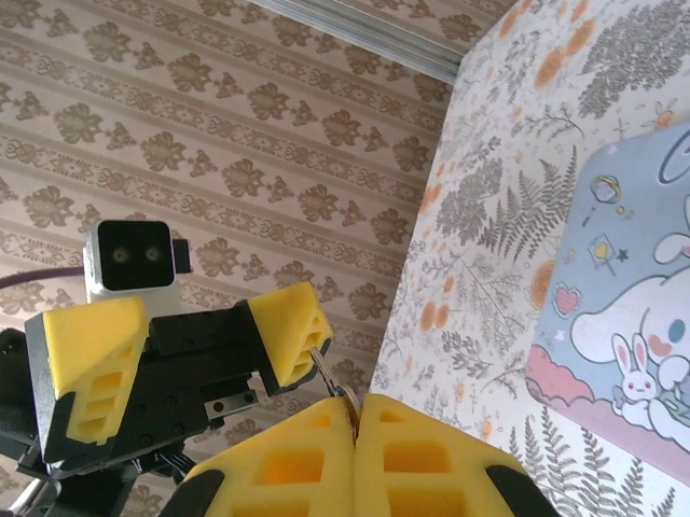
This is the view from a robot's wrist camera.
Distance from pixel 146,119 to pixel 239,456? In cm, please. I get 74.9 centimetres.
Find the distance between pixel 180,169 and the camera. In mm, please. That's 702 millimetres.
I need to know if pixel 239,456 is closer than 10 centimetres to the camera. yes
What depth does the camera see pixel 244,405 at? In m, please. Around 0.251 metres.
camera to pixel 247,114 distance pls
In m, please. The depth is 0.724 metres.
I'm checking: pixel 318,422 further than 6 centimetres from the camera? yes
